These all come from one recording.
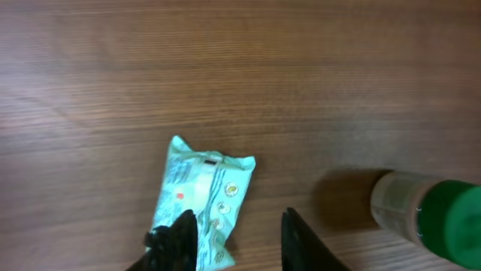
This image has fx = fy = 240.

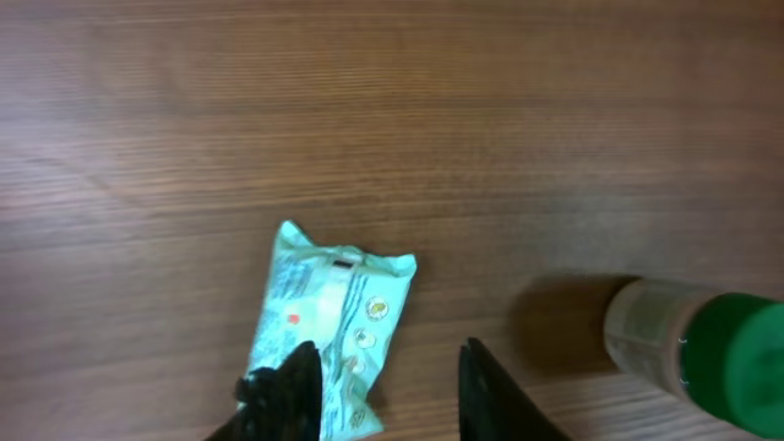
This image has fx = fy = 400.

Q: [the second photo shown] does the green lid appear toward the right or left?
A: right
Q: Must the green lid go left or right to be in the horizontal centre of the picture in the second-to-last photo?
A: left
